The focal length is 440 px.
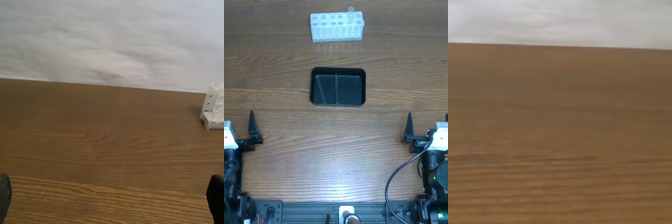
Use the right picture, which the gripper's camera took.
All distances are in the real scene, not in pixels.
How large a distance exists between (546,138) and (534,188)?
7.4 cm

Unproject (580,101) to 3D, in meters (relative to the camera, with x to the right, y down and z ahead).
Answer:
(0.022, -0.012, 0.496)

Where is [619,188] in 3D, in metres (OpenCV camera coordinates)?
(0.050, 0.065, 0.372)

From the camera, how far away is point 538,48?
618mm

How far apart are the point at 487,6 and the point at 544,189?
1.079 feet

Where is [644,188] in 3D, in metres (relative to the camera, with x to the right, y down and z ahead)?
(0.072, 0.065, 0.374)

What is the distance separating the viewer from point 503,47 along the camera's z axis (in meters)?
0.613

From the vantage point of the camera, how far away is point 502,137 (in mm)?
427

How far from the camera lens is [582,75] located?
550 mm

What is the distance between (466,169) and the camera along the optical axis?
0.384m

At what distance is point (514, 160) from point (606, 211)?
100 millimetres

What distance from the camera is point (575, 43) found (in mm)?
635

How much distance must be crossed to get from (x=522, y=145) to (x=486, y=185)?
6.5 cm

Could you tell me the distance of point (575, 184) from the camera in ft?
1.224

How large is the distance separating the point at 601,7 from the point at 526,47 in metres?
0.117

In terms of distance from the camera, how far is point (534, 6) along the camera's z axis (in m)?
0.605

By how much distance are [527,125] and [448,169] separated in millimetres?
99

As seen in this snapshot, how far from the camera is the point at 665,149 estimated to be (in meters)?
0.424
